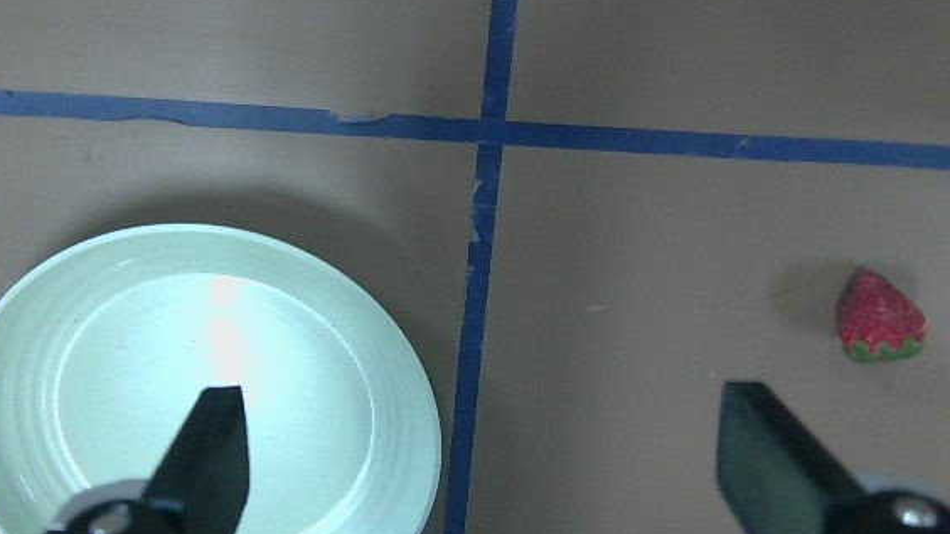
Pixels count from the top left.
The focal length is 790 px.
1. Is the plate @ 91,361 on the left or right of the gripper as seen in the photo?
left
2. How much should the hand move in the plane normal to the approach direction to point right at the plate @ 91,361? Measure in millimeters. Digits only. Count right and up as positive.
[-154, -56]
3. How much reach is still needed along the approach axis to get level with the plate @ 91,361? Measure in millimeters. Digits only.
159
